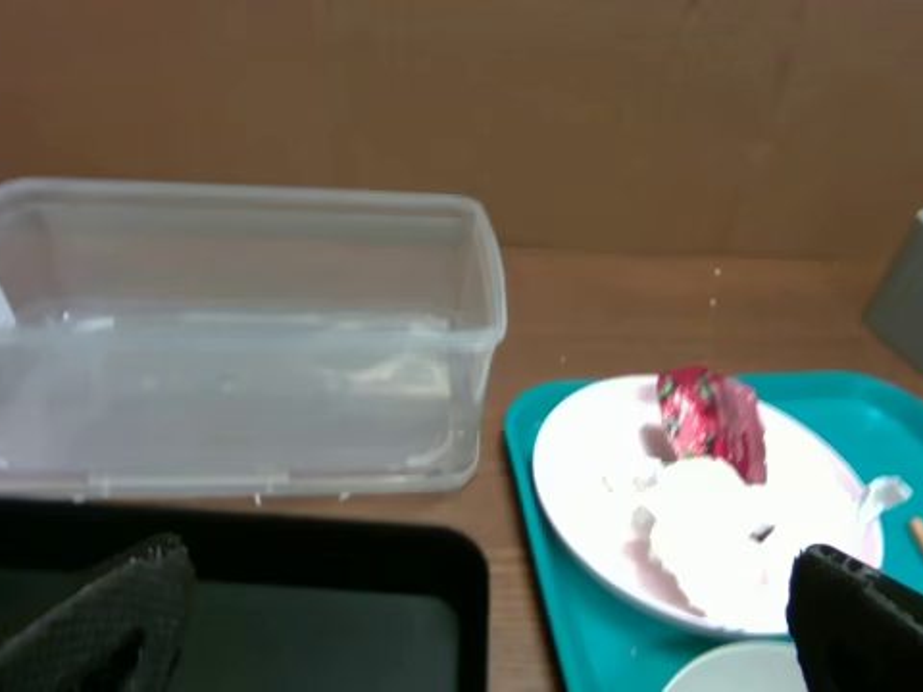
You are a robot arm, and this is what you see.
I need the offset from my fingertips to the black tray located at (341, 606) along my own left/right, up/down and forward/back axes.
[A] right by 70 millimetres, down by 160 millimetres, forward by 134 millimetres
[B] left by 70 millimetres, down by 160 millimetres, forward by 134 millimetres
[C] left by 70 millimetres, up by 160 millimetres, forward by 134 millimetres
[D] right by 70 millimetres, up by 160 millimetres, forward by 134 millimetres
Answer: B
